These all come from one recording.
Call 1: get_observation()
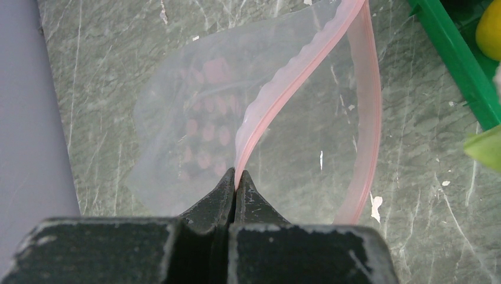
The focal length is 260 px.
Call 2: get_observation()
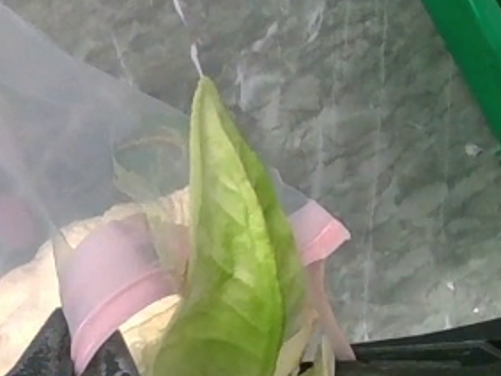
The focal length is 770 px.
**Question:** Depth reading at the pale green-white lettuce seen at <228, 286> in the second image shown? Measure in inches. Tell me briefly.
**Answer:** Its depth is about 6.9 inches.

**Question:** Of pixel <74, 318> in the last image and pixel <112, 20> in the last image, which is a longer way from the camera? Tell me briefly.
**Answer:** Pixel <112, 20> in the last image, it's more distant.

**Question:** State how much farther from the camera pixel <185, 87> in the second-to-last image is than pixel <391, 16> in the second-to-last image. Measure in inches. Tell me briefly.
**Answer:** Pixel <185, 87> in the second-to-last image is farther by 3.5 inches.

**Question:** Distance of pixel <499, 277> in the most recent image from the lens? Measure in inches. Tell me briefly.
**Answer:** Roughly 15.8 inches.

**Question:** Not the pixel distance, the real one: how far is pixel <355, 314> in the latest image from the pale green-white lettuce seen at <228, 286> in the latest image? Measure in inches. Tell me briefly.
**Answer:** I get 8.8 inches.

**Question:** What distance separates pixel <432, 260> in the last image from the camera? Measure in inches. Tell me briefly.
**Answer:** Close to 15.7 inches.

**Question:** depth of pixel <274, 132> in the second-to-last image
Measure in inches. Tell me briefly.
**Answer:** It's about 14.4 inches away.

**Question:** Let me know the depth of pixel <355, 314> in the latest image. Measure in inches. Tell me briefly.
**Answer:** Maybe 15.3 inches.

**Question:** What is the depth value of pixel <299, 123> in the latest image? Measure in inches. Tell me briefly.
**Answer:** That's 15.5 inches.

